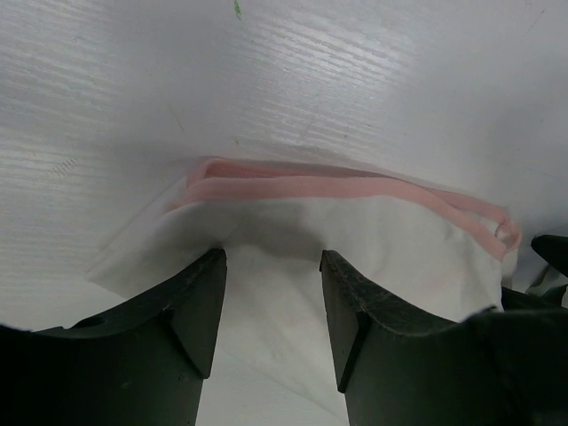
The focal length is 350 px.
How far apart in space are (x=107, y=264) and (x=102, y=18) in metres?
0.090

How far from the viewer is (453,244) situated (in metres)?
0.189

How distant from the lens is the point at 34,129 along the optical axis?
113mm

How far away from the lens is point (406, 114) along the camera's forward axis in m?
0.149

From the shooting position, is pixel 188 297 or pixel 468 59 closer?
pixel 188 297

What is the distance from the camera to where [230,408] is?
210 millimetres

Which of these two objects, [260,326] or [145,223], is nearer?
[145,223]

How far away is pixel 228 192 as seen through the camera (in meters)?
0.135

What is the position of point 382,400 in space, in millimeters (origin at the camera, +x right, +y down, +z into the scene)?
(19, 35, 66)

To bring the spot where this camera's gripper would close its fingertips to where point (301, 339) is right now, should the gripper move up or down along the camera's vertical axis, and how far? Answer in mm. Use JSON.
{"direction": "down", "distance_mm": 52}

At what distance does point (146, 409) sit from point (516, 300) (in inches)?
7.67

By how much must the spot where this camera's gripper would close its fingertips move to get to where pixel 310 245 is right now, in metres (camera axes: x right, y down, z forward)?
(0.017, -0.003, 0.014)

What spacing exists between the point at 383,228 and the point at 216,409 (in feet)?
0.481

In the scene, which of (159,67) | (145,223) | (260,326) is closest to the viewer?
(159,67)

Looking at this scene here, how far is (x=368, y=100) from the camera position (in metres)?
0.142

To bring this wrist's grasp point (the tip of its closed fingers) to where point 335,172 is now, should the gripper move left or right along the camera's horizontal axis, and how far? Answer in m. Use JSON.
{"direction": "right", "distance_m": 0.028}

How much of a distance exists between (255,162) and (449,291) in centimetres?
14.4

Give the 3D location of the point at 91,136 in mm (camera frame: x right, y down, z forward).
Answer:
(-67, -28, 119)

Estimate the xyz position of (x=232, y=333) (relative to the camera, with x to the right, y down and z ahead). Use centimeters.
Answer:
(-2.8, 5.9, 17.8)

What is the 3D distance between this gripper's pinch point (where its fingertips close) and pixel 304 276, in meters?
0.031

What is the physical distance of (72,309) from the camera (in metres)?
0.149

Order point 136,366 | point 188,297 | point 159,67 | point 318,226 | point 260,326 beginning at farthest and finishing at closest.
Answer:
point 260,326
point 318,226
point 159,67
point 188,297
point 136,366

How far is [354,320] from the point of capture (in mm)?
80

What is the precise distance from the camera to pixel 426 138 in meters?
0.158

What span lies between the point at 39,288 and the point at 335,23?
0.155m

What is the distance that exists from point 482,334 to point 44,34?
13.2 cm
